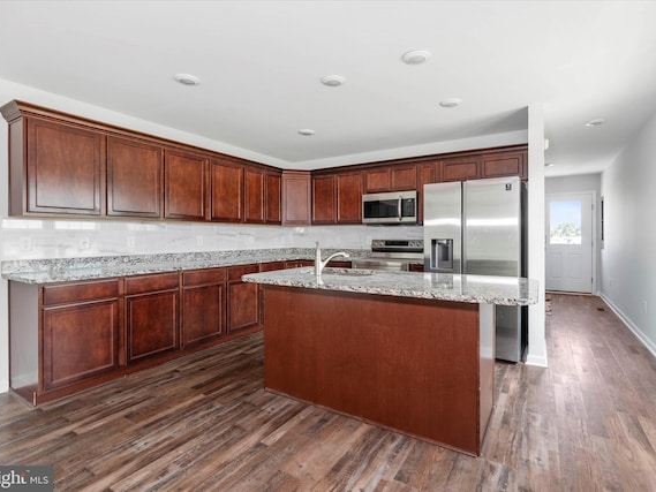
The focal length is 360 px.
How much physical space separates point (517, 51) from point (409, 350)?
6.85 feet

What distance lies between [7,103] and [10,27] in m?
0.94

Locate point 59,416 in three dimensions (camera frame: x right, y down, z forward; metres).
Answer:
(-1.81, 1.15, 2.49)

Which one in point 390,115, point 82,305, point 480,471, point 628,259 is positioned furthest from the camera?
point 628,259

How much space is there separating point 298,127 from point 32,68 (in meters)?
2.26

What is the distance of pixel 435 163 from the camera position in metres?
4.36

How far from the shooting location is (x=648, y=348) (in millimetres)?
3692

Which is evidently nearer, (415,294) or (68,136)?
(415,294)

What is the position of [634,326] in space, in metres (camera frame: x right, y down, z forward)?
(3.89, 1.02, 4.38)

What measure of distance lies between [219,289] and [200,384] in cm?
123

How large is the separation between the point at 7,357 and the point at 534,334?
454cm

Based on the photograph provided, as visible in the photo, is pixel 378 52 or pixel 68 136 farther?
pixel 68 136

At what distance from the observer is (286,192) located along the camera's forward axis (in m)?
5.36

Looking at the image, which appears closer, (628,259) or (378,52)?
(378,52)

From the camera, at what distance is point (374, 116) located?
3.69m

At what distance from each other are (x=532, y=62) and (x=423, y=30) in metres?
0.95

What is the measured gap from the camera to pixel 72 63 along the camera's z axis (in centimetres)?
261

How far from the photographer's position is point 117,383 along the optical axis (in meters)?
3.04

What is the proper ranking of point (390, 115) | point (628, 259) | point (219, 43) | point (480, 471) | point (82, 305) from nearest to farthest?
1. point (480, 471)
2. point (219, 43)
3. point (82, 305)
4. point (390, 115)
5. point (628, 259)

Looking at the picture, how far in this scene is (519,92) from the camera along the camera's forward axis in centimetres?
301

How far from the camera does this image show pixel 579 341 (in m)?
4.02

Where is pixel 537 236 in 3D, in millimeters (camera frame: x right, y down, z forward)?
(1995, -88, 3320)

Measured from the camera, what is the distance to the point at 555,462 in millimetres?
1861
